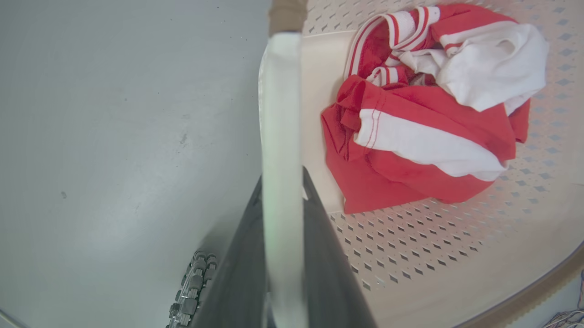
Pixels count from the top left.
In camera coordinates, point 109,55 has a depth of 35.4 cm.
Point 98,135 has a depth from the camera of 35.8 cm.
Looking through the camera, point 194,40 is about 35.5 cm away.
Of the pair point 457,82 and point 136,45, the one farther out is point 136,45.
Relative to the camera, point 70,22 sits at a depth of 33.7 cm.
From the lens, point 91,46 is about 34.8 cm away.
